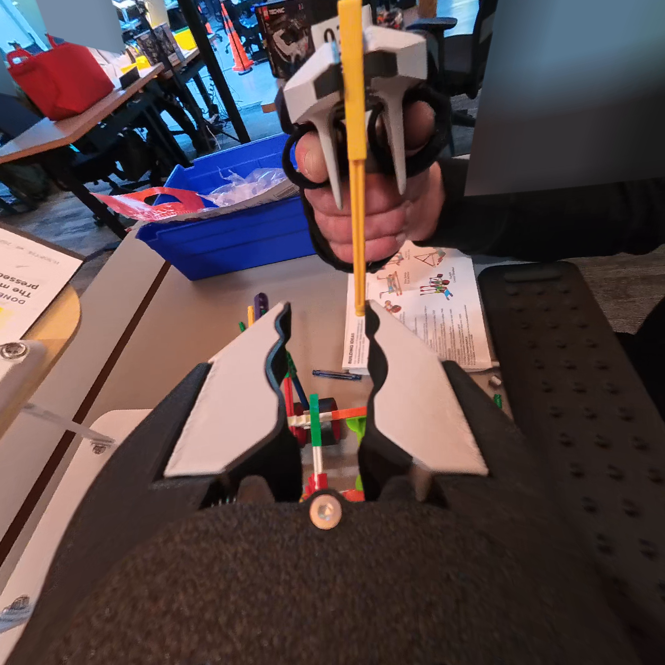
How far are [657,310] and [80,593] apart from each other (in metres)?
0.432

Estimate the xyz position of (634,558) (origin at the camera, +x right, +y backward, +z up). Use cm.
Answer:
(18.9, -17.4, -14.1)

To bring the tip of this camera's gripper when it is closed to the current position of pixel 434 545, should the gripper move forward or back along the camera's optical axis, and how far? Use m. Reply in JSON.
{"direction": "back", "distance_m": 0.105}

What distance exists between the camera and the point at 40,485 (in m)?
0.324

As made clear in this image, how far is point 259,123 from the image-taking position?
313.2 centimetres

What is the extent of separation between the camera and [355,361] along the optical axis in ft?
1.003

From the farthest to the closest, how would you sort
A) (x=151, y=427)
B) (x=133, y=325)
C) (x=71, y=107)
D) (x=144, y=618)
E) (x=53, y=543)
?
(x=71, y=107), (x=133, y=325), (x=53, y=543), (x=151, y=427), (x=144, y=618)

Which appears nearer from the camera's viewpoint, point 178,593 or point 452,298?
point 178,593

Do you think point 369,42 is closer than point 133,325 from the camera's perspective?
Yes

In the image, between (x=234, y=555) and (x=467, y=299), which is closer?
(x=234, y=555)

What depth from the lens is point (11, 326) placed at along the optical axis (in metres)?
0.197

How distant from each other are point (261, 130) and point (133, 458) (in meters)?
3.740

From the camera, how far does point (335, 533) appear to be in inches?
1.90

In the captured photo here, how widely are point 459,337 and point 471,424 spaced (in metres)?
0.236

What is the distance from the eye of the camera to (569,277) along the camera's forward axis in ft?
0.960

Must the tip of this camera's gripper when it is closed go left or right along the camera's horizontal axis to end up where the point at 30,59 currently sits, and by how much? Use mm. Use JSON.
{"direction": "left", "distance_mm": 1694}

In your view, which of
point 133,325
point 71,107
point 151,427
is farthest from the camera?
point 71,107

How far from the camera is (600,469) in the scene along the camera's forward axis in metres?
0.202

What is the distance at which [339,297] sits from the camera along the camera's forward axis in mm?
377

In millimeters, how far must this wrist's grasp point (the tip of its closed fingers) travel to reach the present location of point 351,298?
215

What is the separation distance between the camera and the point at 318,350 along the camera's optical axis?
0.338 m

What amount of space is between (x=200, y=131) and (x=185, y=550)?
3.688 meters

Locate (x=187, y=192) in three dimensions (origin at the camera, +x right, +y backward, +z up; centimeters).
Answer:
(-26.2, -50.5, 25.4)

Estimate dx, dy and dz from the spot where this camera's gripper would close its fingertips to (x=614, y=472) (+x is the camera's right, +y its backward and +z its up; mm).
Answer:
(201, -48, -115)

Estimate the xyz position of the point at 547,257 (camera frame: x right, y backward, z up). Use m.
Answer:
(0.228, -0.296, 0.079)

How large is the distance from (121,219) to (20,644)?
3122mm

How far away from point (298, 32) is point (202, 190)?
4.226 ft
